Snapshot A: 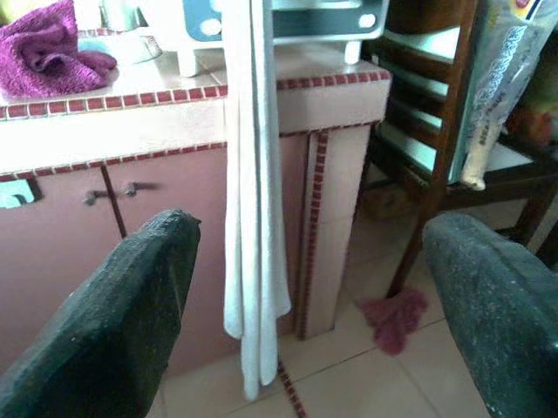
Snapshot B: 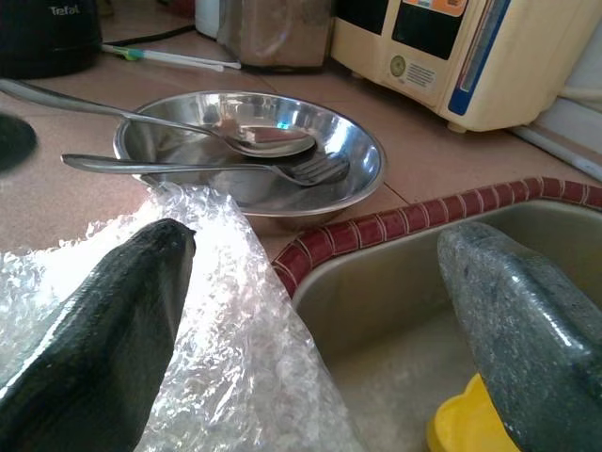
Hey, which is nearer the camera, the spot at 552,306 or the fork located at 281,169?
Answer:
The spot at 552,306
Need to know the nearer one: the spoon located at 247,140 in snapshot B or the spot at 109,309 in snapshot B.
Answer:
The spot at 109,309 in snapshot B
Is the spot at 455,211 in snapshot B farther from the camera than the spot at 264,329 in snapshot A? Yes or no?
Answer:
No
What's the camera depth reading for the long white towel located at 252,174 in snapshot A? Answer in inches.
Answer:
Approximately 19 in
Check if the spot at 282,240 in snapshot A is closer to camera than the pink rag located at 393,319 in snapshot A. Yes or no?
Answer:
Yes
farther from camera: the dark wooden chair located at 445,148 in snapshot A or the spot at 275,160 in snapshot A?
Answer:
The dark wooden chair located at 445,148 in snapshot A
